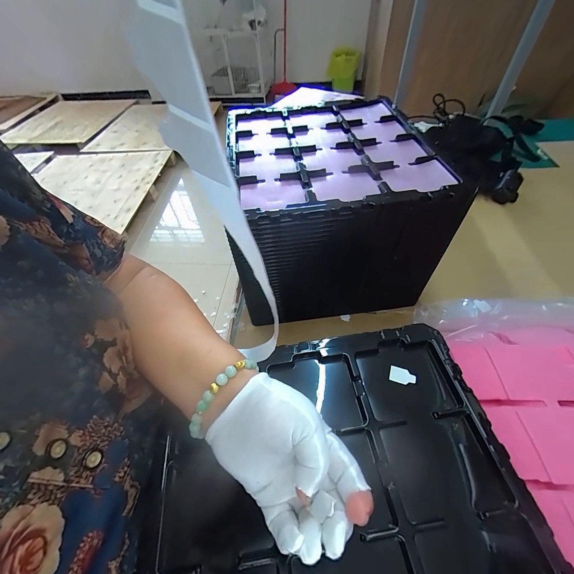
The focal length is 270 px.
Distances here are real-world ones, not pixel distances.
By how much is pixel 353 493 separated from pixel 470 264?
54.7cm

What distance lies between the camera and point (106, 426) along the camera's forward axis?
192 mm

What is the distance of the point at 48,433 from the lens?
0.540 ft

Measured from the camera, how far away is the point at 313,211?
34.3 centimetres

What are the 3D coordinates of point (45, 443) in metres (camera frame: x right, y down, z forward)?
(-0.142, 0.093, 0.162)

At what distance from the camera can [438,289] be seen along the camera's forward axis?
63.6 centimetres

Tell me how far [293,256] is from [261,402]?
0.789ft

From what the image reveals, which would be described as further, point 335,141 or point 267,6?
point 267,6

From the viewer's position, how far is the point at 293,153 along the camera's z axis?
449 mm

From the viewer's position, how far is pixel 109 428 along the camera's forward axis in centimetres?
19.4

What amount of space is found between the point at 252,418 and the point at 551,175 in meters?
0.926

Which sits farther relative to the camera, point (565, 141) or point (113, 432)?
point (565, 141)

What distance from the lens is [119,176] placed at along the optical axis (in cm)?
206.4

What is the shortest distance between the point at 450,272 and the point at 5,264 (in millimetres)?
690

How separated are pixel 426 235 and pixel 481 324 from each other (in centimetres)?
14.7

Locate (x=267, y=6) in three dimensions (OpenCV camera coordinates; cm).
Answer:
(-11.8, -165.8, 162.0)

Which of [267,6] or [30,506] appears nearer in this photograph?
[30,506]

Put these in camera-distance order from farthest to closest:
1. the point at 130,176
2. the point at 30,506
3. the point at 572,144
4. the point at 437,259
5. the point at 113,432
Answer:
the point at 130,176, the point at 572,144, the point at 437,259, the point at 113,432, the point at 30,506

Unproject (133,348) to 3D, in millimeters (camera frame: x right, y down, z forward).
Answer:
(-144, 58, 257)

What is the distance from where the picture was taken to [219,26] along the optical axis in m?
1.893

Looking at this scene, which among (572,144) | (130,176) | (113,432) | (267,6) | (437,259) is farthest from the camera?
(130,176)

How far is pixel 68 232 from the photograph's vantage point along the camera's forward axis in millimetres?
205

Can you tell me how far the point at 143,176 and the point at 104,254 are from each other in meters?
2.203
